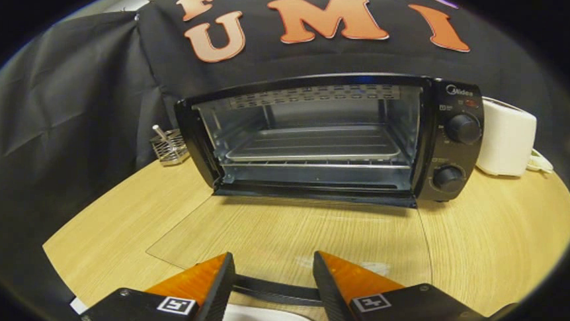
Operator: Which has more distance from the camera: the spot at pixel (x=192, y=314) or the spot at pixel (x=199, y=253)?
Robot: the spot at pixel (x=199, y=253)
Operator: How much distance lies between the spot at pixel (x=209, y=284) and the spot at pixel (x=244, y=230), point to point? (Unit: centimeters)
Robot: 13.3 cm
Operator: Distance of the spot at pixel (x=358, y=293) from the lens? (Unit: centimeters)
Robot: 6.8 cm
Operator: Estimate the true distance between the spot at pixel (x=358, y=293) and the spot at pixel (x=202, y=308). (Unit: centimeters)
Robot: 8.8 cm
Operator: Give me the range from the camera to the spot at pixel (x=209, y=284). (Unit: centimeters)
Robot: 7.7 cm
Operator: Please report how much more distance separates the camera from the spot at pixel (x=244, y=230) than from the spot at pixel (x=202, y=308). (Unit: centimeters)
Robot: 15.4 cm
